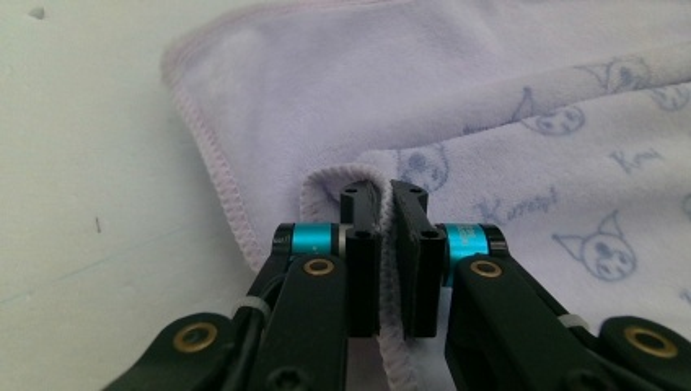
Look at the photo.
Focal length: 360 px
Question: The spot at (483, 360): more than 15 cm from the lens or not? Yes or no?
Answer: No.

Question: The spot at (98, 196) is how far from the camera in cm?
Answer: The depth is 11.3 cm.

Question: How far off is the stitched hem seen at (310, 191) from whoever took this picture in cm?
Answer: Approximately 10.2 cm.

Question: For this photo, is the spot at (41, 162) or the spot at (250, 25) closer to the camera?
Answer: The spot at (41, 162), it seems.

